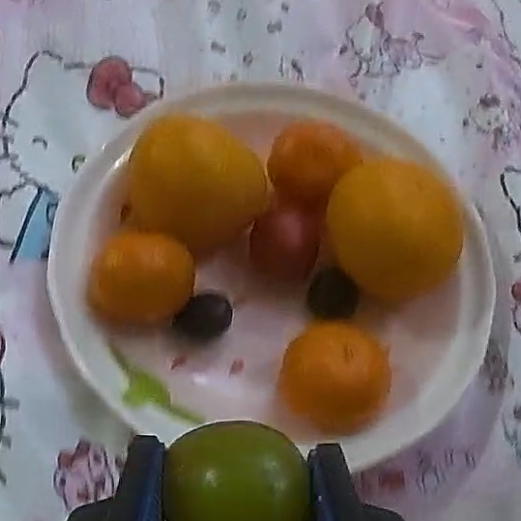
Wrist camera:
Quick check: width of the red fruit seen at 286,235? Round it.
approx. 3cm
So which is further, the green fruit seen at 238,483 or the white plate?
the white plate
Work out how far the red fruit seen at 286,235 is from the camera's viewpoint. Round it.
approx. 26cm
